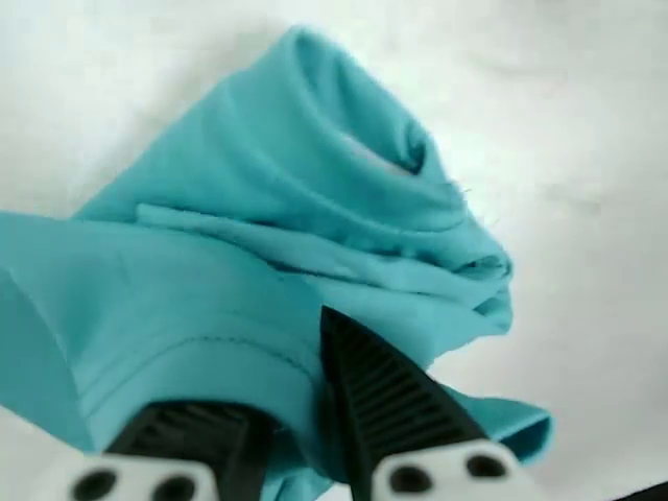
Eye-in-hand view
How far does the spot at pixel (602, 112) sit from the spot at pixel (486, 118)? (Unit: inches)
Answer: 1.3in
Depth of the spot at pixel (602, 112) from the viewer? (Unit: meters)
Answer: Roughly 0.132m.
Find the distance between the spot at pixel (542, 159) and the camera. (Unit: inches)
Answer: 5.5in or so.
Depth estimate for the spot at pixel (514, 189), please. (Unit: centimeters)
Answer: 14.4cm, roughly.
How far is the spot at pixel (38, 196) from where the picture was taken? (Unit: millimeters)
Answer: The depth is 144mm.
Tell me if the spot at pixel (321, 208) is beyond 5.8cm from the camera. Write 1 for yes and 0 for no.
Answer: 1
